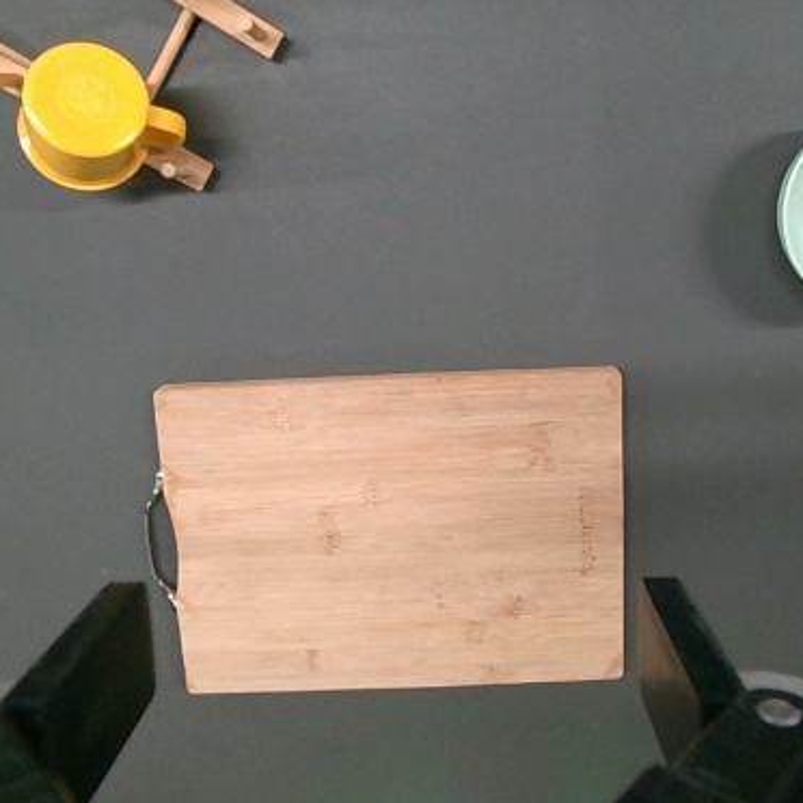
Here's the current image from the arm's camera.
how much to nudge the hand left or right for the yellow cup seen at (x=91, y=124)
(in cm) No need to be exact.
Estimate: 19 cm left.

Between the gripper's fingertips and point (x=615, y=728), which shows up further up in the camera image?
The gripper's fingertips are further up in the camera image.

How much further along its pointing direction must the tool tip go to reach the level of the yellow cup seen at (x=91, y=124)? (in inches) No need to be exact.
Roughly 13 in ahead of the tips.

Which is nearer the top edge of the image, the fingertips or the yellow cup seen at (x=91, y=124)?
The yellow cup seen at (x=91, y=124) is nearer the top of the image than the fingertips.

